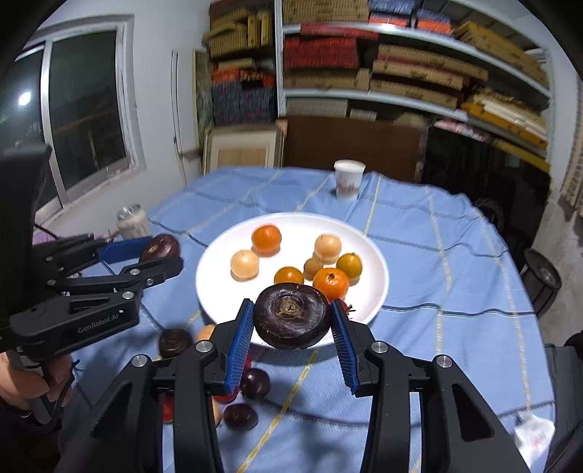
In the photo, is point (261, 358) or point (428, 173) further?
point (428, 173)

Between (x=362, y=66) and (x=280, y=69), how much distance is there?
1.680 ft

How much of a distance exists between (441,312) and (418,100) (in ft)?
4.103

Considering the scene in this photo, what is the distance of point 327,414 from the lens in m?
0.169

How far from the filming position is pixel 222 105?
4.647ft

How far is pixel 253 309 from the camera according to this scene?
0.390 feet

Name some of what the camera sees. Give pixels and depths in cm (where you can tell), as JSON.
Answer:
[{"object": "white plate", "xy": [368, 255], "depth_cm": 31.8}, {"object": "crumpled tissue", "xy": [534, 435]}]

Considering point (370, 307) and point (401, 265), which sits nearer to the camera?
point (370, 307)

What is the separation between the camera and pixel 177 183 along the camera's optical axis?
1447 millimetres

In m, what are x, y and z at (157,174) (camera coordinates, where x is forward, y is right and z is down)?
(1.262, -0.916, -0.502)

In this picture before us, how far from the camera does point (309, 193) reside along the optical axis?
562 mm

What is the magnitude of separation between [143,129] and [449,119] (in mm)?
1878

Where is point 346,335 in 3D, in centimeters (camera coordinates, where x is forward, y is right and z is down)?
(8.6, 2.2, 3.6)

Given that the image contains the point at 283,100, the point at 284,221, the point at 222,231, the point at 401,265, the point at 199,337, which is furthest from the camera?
the point at 283,100

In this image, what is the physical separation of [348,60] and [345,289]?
124.5 centimetres

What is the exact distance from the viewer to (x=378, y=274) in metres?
0.284

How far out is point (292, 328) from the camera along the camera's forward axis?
0.354 ft

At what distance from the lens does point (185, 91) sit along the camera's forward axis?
1174 mm
